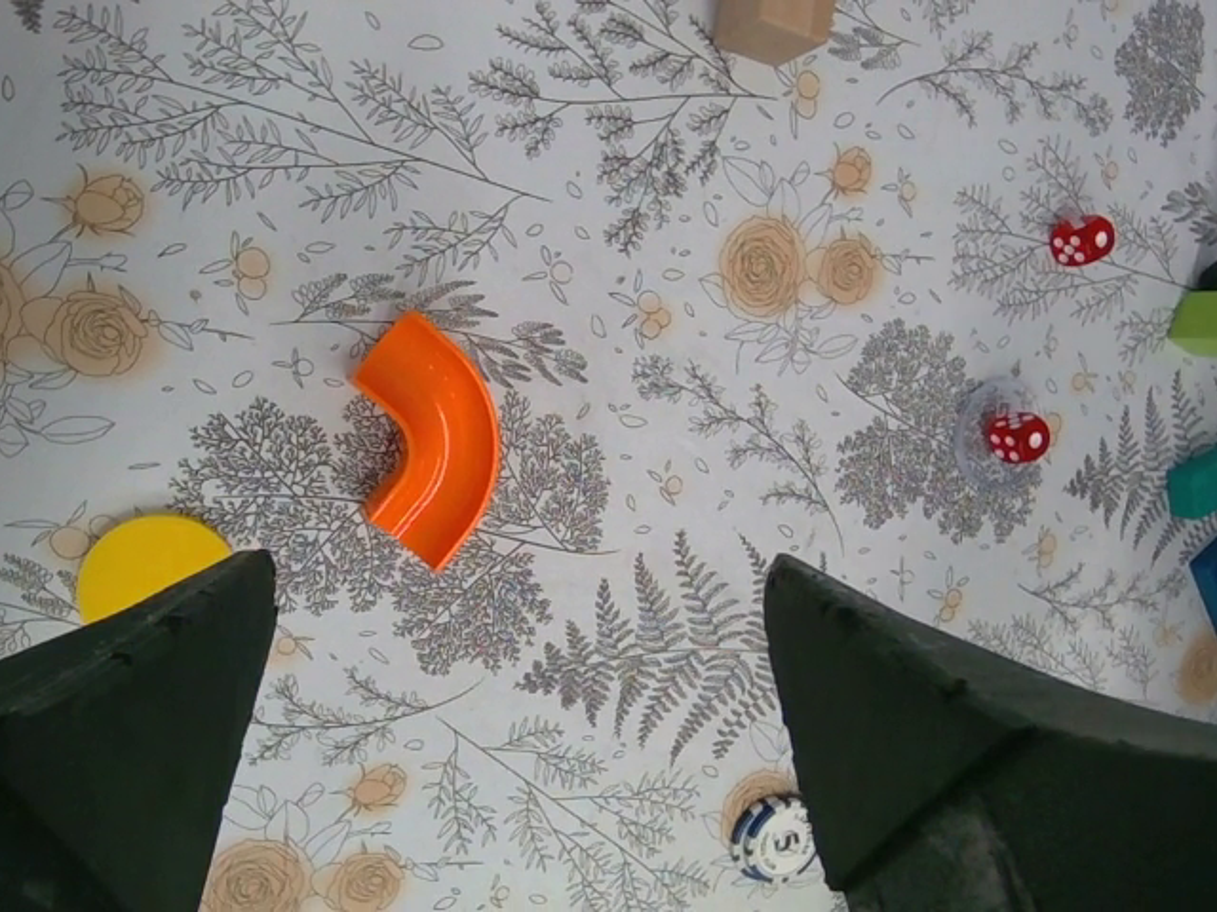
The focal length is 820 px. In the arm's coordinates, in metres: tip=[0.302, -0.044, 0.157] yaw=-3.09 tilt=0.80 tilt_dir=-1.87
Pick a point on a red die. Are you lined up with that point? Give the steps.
Red die: at (1016, 432)
Where the gripper would land if lowered vertically: (380, 464)
Gap right in the picture ≈ 0.272 m
Gap up in the picture ≈ 0.005 m
Picture right, in the arm's axes = (cos(yaw), sin(yaw)) = (cos(-3.09), sin(-3.09)) = (-0.999, -0.052)
Picture up, in the arm's axes = (-sin(yaw), cos(yaw)) = (0.052, -0.999)
Move = gap right × picture right + gap up × picture up = 0.272 × (-0.999, -0.052) + 0.005 × (0.052, -0.999) = (-0.271, -0.019) m
Target = tip + move = (0.302, -0.044) + (-0.271, -0.019) = (0.031, -0.063) m
Length of the move = √((-0.271)² + (-0.019)²) = 0.272 m
Lined up (within 0.02 m)? 0.272 ≥ 0.02, so no
